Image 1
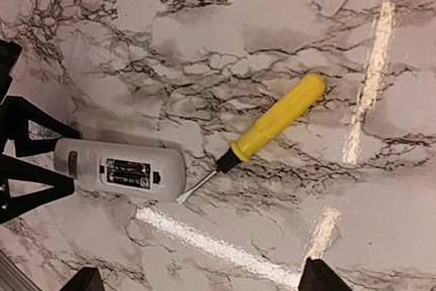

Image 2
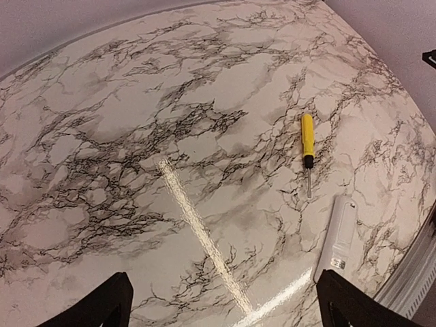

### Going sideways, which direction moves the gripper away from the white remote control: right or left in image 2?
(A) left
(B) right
(A)

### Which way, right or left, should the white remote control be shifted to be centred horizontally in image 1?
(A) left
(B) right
(B)

